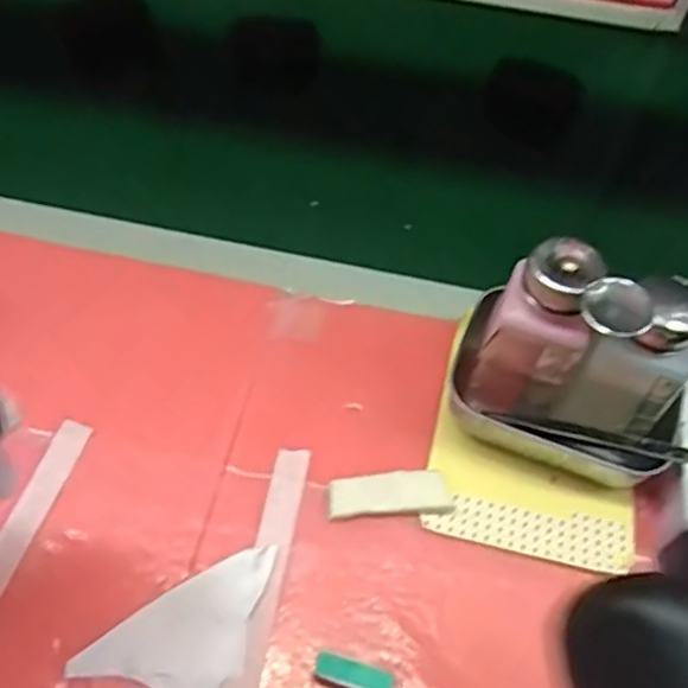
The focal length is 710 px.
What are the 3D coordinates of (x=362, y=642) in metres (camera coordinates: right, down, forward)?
(0.010, 0.161, 0.380)

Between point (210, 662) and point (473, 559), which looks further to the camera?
point (473, 559)

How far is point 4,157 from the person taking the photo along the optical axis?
1.391 metres

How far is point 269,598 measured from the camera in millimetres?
388

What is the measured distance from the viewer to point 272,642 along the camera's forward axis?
0.375 meters

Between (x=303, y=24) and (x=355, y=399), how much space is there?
41.4cm

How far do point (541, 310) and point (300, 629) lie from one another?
0.705ft

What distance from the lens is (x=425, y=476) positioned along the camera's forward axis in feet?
1.400

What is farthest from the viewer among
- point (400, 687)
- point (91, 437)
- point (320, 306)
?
point (320, 306)

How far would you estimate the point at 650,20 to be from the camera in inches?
29.69

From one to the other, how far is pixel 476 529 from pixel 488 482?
3.6 cm

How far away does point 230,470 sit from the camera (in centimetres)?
43.2

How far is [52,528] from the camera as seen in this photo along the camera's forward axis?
1.344ft

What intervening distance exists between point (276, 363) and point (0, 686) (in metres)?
0.238

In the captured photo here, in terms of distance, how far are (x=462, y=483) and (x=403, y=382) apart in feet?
0.250

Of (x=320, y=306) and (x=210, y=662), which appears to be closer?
(x=210, y=662)

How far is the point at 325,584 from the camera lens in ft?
1.301

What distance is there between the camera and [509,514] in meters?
0.419

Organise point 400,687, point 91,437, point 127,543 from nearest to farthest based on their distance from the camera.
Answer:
point 400,687 < point 127,543 < point 91,437

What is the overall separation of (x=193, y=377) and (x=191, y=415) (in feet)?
0.091

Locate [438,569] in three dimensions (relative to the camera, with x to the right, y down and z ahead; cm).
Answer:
(5.4, 12.9, 40.3)

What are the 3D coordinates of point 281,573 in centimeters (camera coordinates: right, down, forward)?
(-3.5, 12.9, 39.6)

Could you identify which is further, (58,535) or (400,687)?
(58,535)
